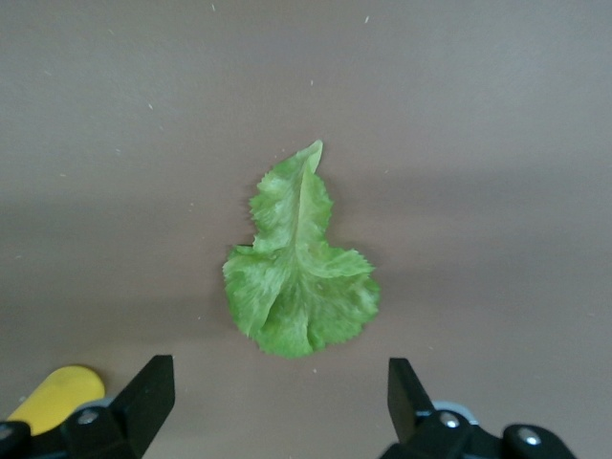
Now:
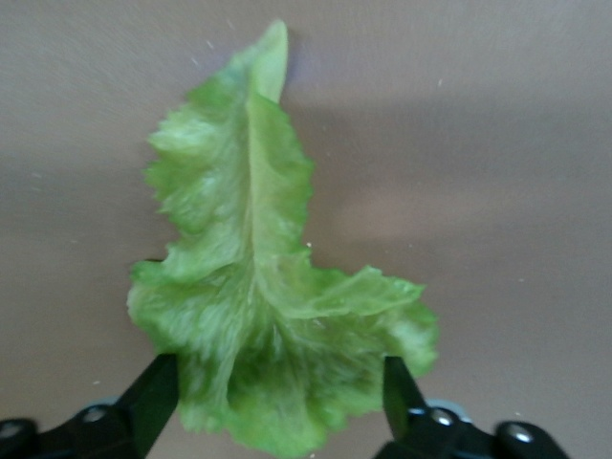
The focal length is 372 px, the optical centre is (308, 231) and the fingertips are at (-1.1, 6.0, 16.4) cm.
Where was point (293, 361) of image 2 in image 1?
[304, 303]
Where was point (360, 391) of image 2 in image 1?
[336, 326]
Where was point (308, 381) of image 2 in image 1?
[310, 316]
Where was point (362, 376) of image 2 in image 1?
[339, 316]
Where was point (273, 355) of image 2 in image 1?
[295, 299]
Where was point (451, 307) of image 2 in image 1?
[390, 282]
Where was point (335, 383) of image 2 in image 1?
[323, 319]
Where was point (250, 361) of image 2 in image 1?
[281, 301]
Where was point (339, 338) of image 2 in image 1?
[330, 293]
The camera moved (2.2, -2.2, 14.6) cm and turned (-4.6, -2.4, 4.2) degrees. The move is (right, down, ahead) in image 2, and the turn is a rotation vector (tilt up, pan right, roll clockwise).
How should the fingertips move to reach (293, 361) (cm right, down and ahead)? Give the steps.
In image 1: (304, 303)
Lens distortion: small
Corrected for the turn = (304, 303) rotated by (4.6, 2.4, -4.2) degrees = (324, 272)
Shift in y = 272 − 361 = -89 px
Pixels from centre = 272 − 231 = 41 px
Depth = (focal length × move down − pixels from centre × move ahead) ÷ shift = (372 × (-2.2) − 41 × 14.6) ÷ (-89) = (-818.4 − 598.6) ÷ (-89) = -1417 ÷ (-89) = 15.9 cm
Right of the camera = (x − centre x) × depth ÷ focal length = (293 − 308) × 15.9 ÷ 372 = -0.6 cm
Down from the camera = (y − centre y) × depth ÷ focal length = (361 − 231) × 15.9 ÷ 372 = 5.6 cm
Offset = (right, down, depth) − fingertips = (-0.6, 5.6, 15.9) − (-1.1, 6.0, 16.4) = (0.5, -0.4, -0.5) cm
Is that point where the fingertips would close? yes
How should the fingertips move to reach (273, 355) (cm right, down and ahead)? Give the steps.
In image 1: (295, 299)
Lens distortion: small
Corrected for the turn = (295, 299) rotated by (4.6, 2.4, -4.2) degrees = (315, 269)
Shift in y = 269 − 355 = -86 px
Pixels from centre = 269 − 231 = 38 px
Depth = (focal length × move down − pixels from centre × move ahead) ÷ shift = (372 × (-2.2) − 38 × 14.6) ÷ (-86) = (-818.4 − 554.8) ÷ (-86) = -1373.2 ÷ (-86) = 16.0 cm
Right of the camera = (x − centre x) × depth ÷ focal length = (273 − 308) × 16.0 ÷ 372 = -1.5 cm
Down from the camera = (y − centre y) × depth ÷ focal length = (355 − 231) × 16.0 ÷ 372 = 5.3 cm
Offset = (right, down, depth) − fingertips = (-1.5, 5.3, 16.0) − (-1.1, 6.0, 16.4) = (-0.4, -0.7, -0.4) cm
Is that point where the fingertips would close? yes
